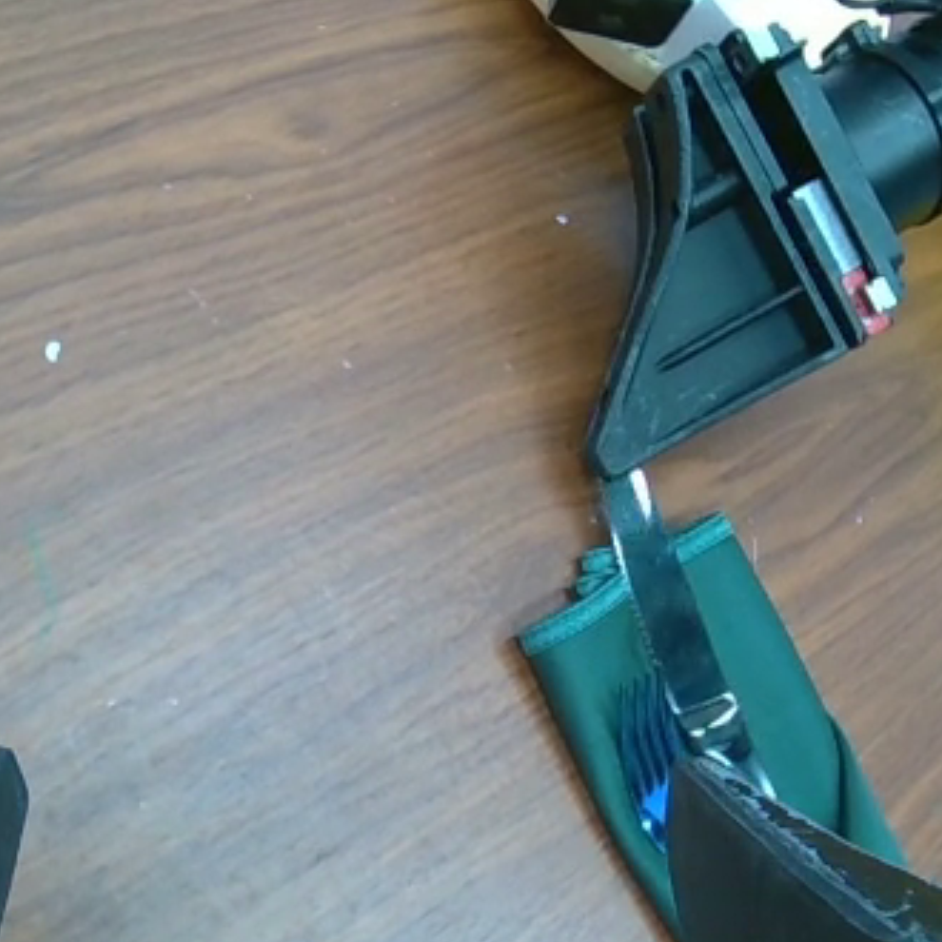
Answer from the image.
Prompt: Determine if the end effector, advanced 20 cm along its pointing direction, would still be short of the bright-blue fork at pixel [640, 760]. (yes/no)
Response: No.

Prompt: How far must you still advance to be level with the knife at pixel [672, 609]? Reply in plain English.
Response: Still 14.9 cm.

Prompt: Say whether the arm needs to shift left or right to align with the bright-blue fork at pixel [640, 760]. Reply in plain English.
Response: Pretty sure it's right.

